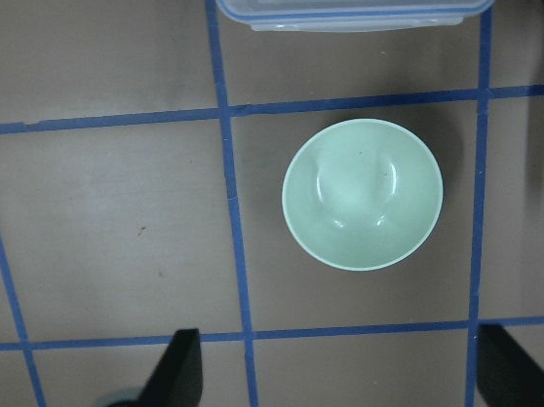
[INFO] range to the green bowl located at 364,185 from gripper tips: 27.7 cm
